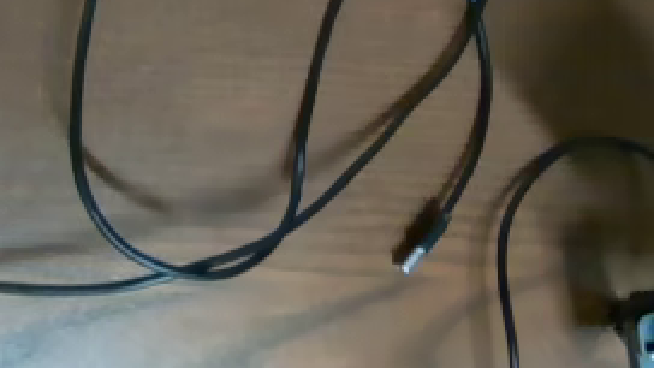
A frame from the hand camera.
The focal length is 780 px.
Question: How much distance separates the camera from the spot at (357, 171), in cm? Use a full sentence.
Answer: The estimated depth of the spot at (357, 171) from the camera is 36.4 cm.

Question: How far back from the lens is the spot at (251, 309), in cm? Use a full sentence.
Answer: Along the camera's viewing axis, the spot at (251, 309) is 35.6 cm out.

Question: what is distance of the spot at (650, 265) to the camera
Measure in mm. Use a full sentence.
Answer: In this image, the depth of the spot at (650, 265) is roughly 453 mm.

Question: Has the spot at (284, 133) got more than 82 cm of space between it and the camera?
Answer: nope

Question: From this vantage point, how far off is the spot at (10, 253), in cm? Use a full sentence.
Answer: Looking through the camera, the spot at (10, 253) is about 30.9 cm away.

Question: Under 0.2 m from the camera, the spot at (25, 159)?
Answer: nope

